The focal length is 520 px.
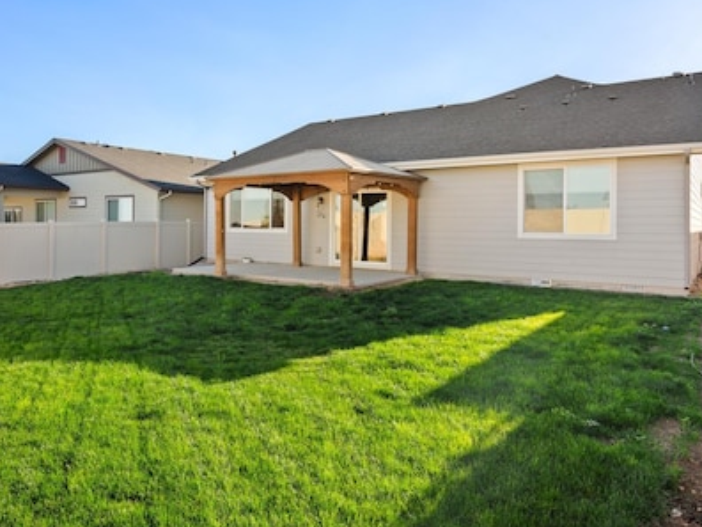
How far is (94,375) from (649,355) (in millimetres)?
5659

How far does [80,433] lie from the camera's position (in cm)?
339

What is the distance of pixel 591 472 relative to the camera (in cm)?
319

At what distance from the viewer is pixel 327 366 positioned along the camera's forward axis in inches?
206

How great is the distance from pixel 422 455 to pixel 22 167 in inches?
939

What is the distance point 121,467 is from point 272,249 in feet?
39.1

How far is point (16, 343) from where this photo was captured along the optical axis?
5859 millimetres

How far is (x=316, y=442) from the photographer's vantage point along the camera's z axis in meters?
3.43

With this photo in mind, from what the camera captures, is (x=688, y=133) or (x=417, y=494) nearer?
(x=417, y=494)

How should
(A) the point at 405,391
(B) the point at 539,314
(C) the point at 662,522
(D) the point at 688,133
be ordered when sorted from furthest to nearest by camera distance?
(D) the point at 688,133
(B) the point at 539,314
(A) the point at 405,391
(C) the point at 662,522

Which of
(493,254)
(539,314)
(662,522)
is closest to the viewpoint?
(662,522)

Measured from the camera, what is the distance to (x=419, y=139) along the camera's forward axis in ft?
44.4

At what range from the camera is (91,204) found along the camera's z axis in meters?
19.5

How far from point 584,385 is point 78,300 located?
825 centimetres

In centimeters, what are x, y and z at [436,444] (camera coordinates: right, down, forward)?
(52, 113, 346)

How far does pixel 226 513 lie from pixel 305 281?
868 cm

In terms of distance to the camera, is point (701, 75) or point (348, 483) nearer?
point (348, 483)

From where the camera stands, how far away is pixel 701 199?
14166mm

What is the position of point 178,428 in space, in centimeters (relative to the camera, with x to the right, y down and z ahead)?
(-119, 112, 355)

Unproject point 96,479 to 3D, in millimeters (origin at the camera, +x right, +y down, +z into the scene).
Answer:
(-1395, 1176, 2807)

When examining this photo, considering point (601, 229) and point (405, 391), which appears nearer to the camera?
point (405, 391)

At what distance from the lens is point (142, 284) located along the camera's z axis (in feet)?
37.1

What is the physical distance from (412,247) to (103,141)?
16.7 meters
